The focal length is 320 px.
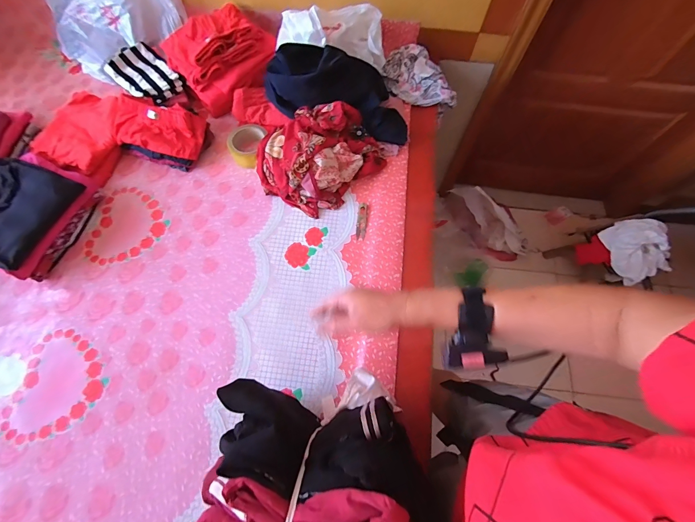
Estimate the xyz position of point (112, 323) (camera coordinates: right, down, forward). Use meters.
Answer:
(-0.477, 0.127, 0.645)

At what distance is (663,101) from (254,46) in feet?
4.33

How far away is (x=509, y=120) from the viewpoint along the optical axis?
1333mm

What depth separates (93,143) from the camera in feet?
2.47

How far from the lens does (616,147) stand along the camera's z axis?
4.123ft

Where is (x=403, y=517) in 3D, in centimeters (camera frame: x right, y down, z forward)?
(5.3, 24.3, 30.1)

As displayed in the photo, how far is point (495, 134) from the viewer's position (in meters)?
1.41

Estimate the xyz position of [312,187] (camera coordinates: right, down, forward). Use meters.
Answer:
(-0.078, -0.163, 0.710)

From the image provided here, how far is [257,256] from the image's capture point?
27.52 inches

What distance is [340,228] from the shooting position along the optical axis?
72.6 cm

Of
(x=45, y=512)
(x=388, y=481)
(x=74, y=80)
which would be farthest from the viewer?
(x=74, y=80)

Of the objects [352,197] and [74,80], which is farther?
[74,80]

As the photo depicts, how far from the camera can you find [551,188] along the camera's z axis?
5.047 ft

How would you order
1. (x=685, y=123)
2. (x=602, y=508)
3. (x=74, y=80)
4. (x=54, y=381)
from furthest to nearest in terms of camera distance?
(x=685, y=123) > (x=74, y=80) > (x=54, y=381) > (x=602, y=508)

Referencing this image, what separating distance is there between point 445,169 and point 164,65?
3.372 feet

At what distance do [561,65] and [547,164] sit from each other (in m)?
0.44

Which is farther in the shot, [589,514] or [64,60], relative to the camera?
[64,60]

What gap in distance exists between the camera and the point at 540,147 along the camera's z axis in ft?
4.54

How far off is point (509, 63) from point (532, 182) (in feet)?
2.49

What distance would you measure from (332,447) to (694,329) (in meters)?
0.34

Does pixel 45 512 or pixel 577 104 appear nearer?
pixel 45 512

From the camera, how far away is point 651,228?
1.12 meters

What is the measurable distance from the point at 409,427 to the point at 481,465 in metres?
0.26
